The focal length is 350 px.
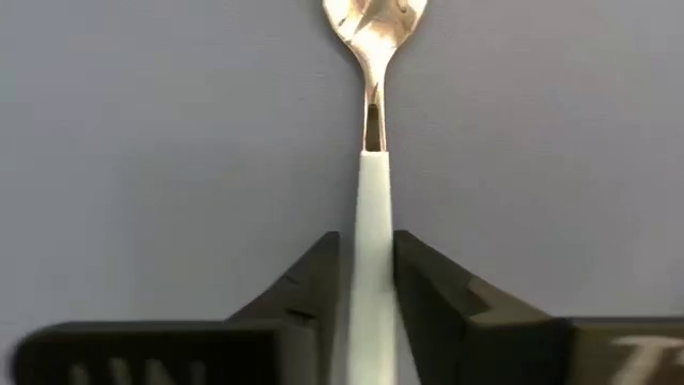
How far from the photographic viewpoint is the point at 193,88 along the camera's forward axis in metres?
0.101

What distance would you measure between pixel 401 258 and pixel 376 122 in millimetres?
39

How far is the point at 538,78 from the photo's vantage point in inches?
3.93

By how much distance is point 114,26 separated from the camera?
0.097 metres

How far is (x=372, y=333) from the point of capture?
104 mm

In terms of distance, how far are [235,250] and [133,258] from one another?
0.035 metres

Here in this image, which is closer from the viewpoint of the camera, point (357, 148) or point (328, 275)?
point (328, 275)

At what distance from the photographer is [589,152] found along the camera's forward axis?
105 millimetres

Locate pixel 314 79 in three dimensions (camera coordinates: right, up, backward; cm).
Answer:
(-0.8, 3.3, -10.1)

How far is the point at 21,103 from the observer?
10.2 centimetres

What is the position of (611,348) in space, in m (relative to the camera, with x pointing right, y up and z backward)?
(0.028, -0.016, -0.036)

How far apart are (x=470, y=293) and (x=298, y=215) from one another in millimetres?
59

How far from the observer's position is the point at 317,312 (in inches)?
2.48

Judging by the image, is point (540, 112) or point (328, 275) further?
point (540, 112)

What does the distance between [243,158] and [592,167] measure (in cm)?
10.7

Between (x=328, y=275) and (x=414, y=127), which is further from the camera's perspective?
(x=414, y=127)

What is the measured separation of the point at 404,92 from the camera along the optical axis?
10.1 centimetres

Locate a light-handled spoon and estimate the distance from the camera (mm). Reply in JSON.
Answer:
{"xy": [373, 139], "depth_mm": 103}

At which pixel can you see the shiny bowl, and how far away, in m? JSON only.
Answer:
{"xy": [373, 16], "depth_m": 0.095}
